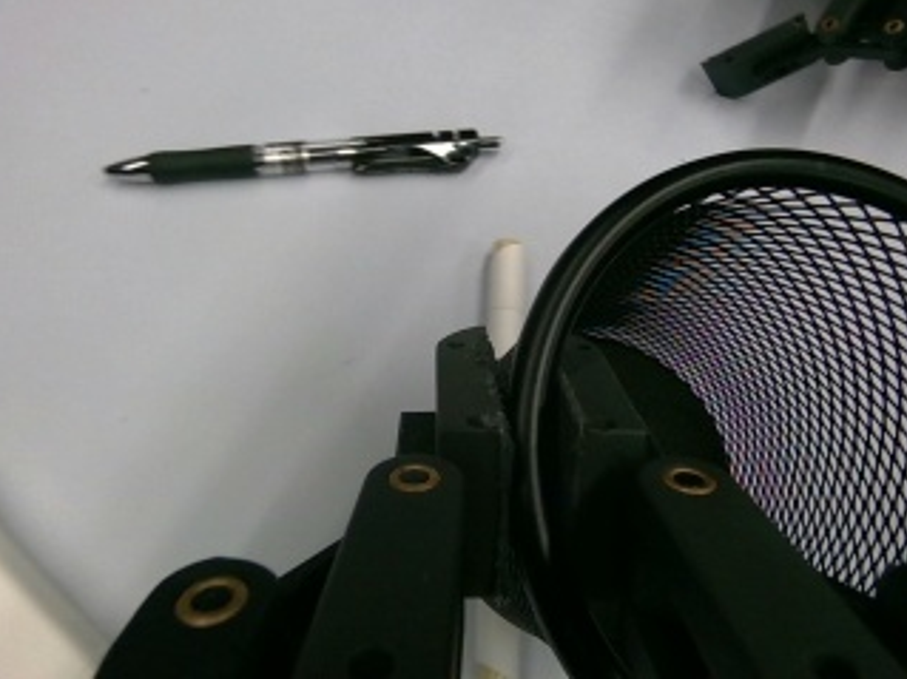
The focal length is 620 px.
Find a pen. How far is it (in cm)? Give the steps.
Pixel: (422, 151)
Edge pixels: (109, 175), (492, 148)
Size in pixels = √((492 - 109)² + (175 - 148)²) = 384 px
True size ≈ 14.7 cm
Depth = focal length × true size / size in pixels = 620 × 14.7 / 384 = 23.7 cm
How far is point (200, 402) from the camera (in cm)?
20.6
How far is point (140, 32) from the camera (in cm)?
25.8
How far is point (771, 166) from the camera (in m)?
0.112
